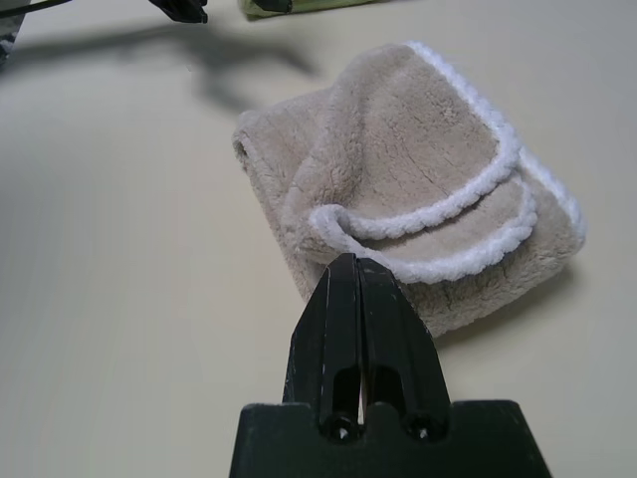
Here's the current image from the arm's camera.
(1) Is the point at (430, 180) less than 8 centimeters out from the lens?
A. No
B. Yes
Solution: A.
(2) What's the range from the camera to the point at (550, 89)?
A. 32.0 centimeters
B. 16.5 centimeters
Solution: A.
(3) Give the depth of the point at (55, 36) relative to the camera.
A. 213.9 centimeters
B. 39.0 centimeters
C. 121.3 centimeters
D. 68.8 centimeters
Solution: B.
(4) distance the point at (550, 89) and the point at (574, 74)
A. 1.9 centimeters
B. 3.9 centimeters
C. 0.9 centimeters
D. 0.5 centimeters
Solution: B.
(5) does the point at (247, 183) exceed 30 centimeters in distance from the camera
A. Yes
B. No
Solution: B.
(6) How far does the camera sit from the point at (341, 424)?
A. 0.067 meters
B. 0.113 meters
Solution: A.
